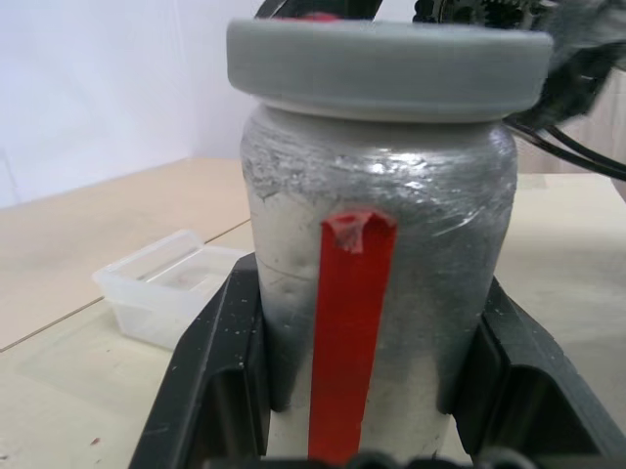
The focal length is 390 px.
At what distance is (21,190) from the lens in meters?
0.567

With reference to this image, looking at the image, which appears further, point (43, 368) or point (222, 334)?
point (43, 368)

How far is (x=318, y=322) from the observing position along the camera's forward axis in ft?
0.198

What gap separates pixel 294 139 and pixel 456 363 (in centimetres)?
4.7

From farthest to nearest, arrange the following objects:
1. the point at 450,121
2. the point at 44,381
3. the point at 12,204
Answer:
the point at 12,204 > the point at 44,381 > the point at 450,121

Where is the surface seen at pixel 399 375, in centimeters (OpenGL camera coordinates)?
(1.4, -2.3, -6.4)

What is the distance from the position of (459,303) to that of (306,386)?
0.097 feet

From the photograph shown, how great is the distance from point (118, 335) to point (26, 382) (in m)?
0.053

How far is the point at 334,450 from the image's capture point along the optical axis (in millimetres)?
71

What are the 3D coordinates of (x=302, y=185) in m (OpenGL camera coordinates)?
(-0.002, 0.008, -0.057)

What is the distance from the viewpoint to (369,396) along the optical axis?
65 millimetres

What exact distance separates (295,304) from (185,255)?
277mm

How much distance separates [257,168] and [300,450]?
5.5 cm

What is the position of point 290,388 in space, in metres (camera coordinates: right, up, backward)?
(-0.004, -0.028, -0.070)

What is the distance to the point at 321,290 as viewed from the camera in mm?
58

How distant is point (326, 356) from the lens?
6.2 cm

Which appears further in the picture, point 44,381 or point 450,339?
point 44,381

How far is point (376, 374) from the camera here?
6.3 centimetres

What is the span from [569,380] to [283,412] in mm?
49

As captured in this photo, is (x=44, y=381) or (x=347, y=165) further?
(x=44, y=381)

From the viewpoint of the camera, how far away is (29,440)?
174mm

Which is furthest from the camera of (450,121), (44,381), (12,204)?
(12,204)

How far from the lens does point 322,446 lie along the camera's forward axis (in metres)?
0.071
